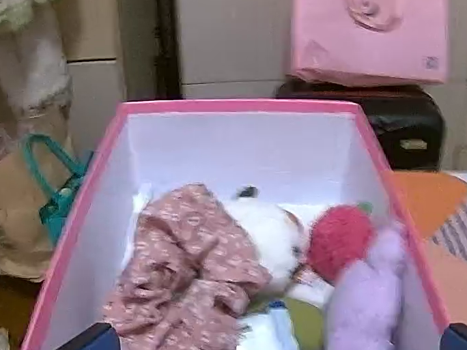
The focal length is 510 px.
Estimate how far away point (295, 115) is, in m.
0.432
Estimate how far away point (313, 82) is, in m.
1.047
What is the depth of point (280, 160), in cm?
45.6
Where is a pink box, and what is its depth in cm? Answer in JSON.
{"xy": [304, 153], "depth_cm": 45.4}
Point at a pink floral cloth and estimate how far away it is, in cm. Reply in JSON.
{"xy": [191, 276], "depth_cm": 30.0}
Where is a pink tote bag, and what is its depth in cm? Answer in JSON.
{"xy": [369, 18], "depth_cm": 95.2}
